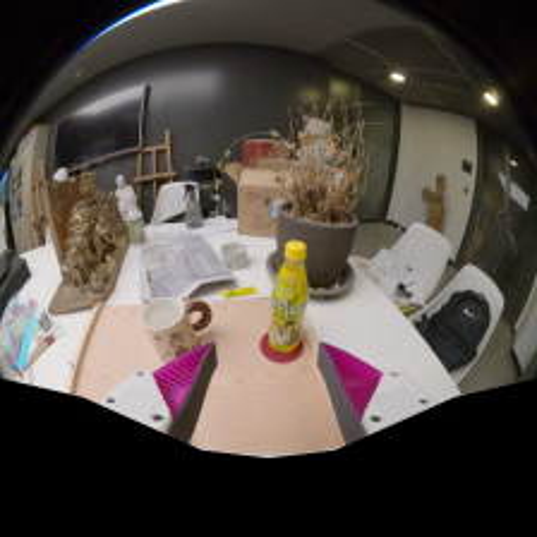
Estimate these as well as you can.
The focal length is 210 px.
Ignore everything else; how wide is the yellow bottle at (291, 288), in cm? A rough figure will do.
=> 5 cm.
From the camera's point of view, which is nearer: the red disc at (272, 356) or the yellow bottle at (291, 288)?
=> The yellow bottle.
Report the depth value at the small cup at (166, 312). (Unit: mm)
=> 366 mm.
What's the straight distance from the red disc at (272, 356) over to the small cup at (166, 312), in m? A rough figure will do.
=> 0.22 m.
